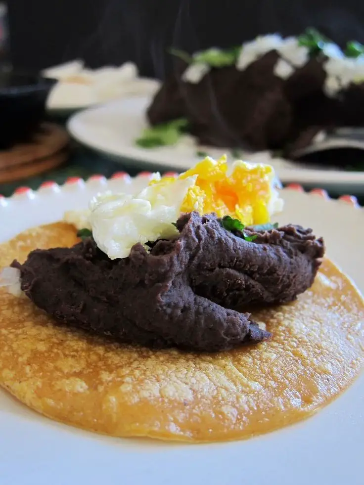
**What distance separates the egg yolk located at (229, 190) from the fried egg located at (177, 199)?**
The distance is about 2.3 cm.

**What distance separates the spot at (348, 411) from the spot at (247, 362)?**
The distance is about 3.4 cm.

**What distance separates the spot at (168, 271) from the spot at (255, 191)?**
The distance is about 5.6 cm.

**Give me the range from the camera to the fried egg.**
Around 25.3 cm.

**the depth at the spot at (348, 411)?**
Its depth is about 22.1 cm.

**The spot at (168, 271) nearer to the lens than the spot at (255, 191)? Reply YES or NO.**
YES.

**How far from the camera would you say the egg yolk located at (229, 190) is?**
Close to 26.7 cm.

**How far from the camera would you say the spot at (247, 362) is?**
I'd say 23.7 cm.

